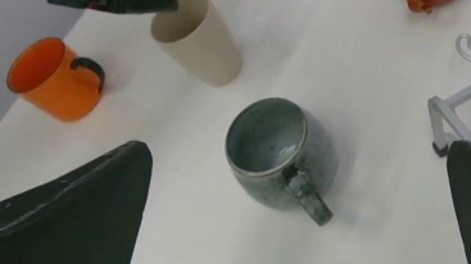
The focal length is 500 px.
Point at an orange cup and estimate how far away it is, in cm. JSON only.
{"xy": [50, 77], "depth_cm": 61.9}
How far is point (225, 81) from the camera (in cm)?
62.0
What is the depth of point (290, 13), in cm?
65.8
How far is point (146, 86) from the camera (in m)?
0.676
